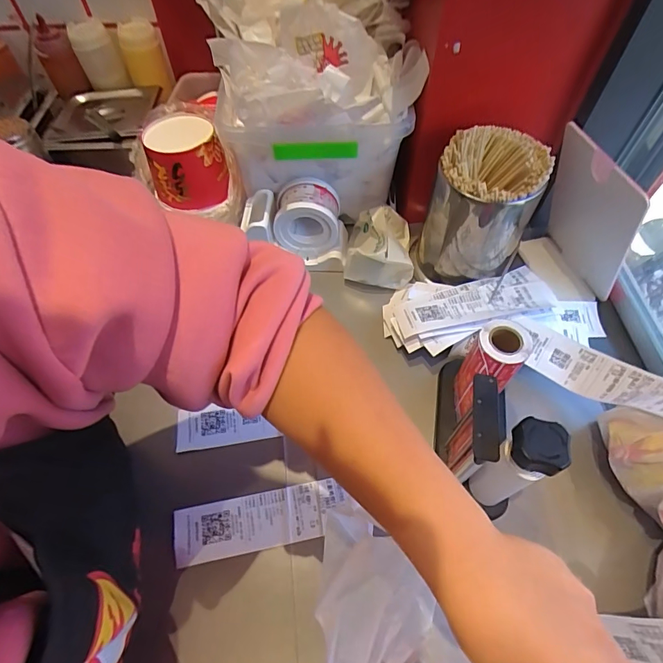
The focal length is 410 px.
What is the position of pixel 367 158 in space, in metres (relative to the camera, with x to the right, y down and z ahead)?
(0.049, -0.233, 0.554)

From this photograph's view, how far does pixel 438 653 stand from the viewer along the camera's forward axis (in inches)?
14.38

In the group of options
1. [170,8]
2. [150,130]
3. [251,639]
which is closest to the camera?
[251,639]

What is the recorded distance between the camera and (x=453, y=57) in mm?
460

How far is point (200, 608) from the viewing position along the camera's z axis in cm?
39.2

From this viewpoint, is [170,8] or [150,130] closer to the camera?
[150,130]

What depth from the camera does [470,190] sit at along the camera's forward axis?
46.4cm

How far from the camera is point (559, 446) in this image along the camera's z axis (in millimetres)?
306

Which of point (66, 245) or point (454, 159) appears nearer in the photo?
point (66, 245)

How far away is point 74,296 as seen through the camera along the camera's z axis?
0.185m

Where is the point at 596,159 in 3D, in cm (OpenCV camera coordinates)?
(29.4, -19.1, 45.7)

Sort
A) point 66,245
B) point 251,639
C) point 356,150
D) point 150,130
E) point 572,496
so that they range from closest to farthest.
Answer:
point 66,245 → point 251,639 → point 572,496 → point 356,150 → point 150,130

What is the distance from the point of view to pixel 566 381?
0.486 m

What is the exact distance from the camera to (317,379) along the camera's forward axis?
248 millimetres

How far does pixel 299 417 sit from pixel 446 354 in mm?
315

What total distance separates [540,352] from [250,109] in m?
0.444

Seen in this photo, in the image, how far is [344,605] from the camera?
28.6cm

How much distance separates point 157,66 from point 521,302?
0.757 metres

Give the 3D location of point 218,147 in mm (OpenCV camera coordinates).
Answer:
(-163, -267, 598)

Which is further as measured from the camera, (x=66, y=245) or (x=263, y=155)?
(x=263, y=155)

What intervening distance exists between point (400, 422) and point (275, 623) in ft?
0.893

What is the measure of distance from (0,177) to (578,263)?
65.3cm

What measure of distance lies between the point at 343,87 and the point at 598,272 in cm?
41.1
